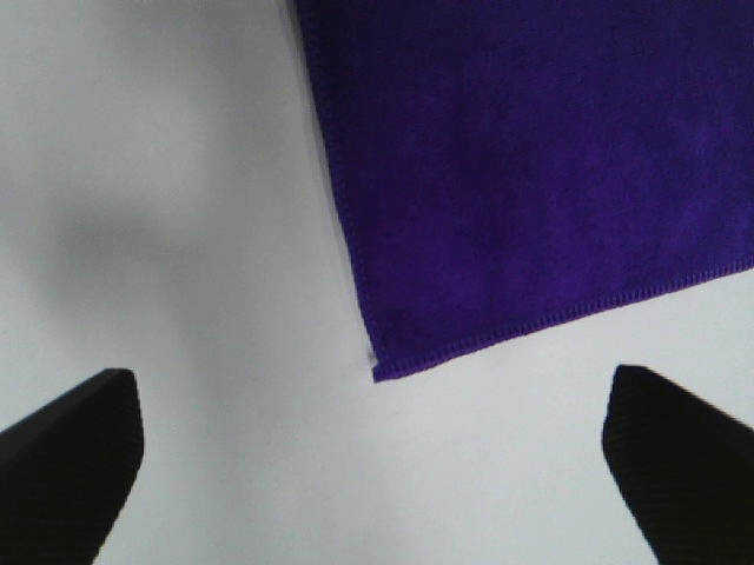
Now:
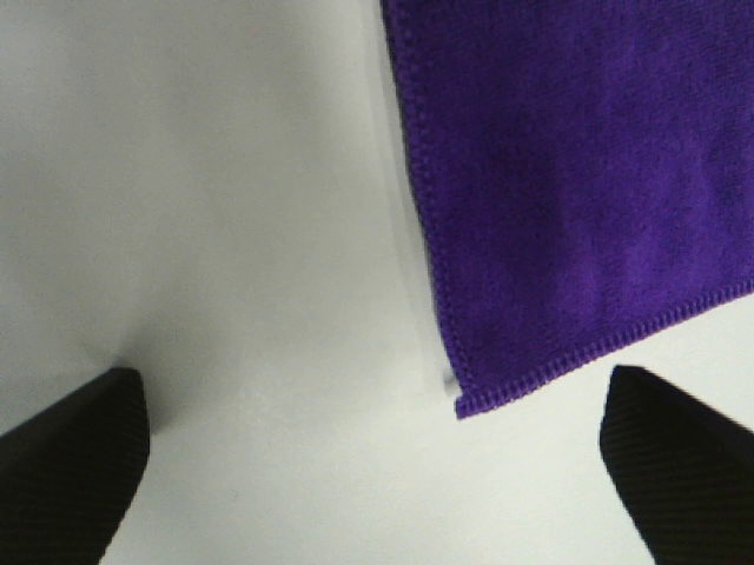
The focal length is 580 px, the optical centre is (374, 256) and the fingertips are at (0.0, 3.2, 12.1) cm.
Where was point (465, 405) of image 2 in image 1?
[380, 372]
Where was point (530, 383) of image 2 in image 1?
[432, 359]
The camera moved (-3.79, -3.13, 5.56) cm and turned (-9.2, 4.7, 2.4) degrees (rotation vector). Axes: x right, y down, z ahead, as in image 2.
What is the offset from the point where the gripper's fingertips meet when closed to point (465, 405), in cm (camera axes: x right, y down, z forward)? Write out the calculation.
Match in image 1: (380, 372)
Lens distortion: small
Without the rotation = (380, 372) rotated by (9.2, -4.7, -2.4) degrees = (335, 278)
Parallax in x = 335 - 465 = -130 px
Pixels from centre = 335 - 374 = -39 px
Depth = (focal length × move right - pixels from centre × move ahead) / parallax = (580 × (-3.79) - (-39) × 5.56) / (-130) = (-2198.2 - (-216.84)) / (-130) = -1981.36 / (-130) = 15.2 cm
Right of the camera = (x - centre x) × depth / focal length = (465 - 374) × 15.2 / 580 = 2.4 cm
Down from the camera = (y - centre y) × depth / focal length = (405 - 256) × 15.2 / 580 = 3.9 cm
From the fingertips = (right, down, depth) - fingertips = (2.4, 3.9, 15.2) - (0.0, 3.2, 12.1) = (2.4, 0.7, 3.1) cm
Between the fingers? no
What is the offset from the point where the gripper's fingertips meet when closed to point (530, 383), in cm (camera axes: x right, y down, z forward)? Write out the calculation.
Match in image 1: (432, 359)
Lens distortion: small
Without the rotation = (432, 359) rotated by (9.2, -4.7, -2.4) degrees = (386, 263)
Parallax in x = 386 - 530 = -144 px
Pixels from centre = 386 - 374 = 12 px
Depth = (focal length × move right - pixels from centre × move ahead) / parallax = (580 × (-3.79) - 12 × 5.56) / (-144) = (-2198.2 - 66.72) / (-144) = -2264.92 / (-144) = 15.7 cm
Right of the camera = (x - centre x) × depth / focal length = (530 - 374) × 15.7 / 580 = 4.2 cm
Down from the camera = (y - centre y) × depth / focal length = (383 - 256) × 15.7 / 580 = 3.4 cm
From the fingertips = (right, down, depth) - fingertips = (4.2, 3.4, 15.7) - (0.0, 3.2, 12.1) = (4.2, 0.2, 3.6) cm
Between the fingers? no
